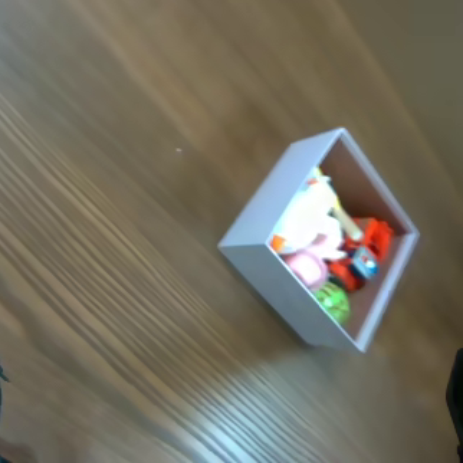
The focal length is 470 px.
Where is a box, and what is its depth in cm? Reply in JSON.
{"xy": [266, 203], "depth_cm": 54.5}
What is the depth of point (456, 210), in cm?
87.0
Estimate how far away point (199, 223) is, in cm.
53.6
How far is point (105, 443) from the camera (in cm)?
44.3
